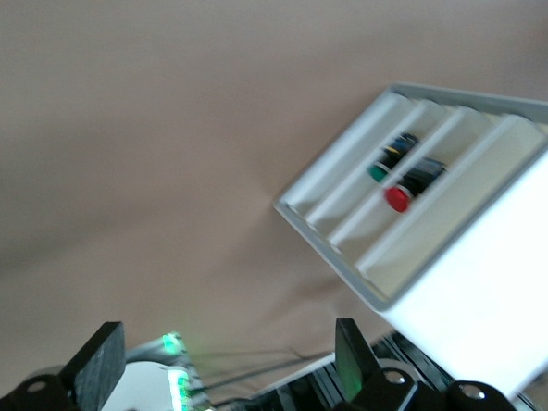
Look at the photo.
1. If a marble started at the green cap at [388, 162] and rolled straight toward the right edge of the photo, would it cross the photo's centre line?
no
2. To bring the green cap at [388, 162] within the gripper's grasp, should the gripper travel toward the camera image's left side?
no
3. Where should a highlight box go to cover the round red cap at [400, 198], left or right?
right
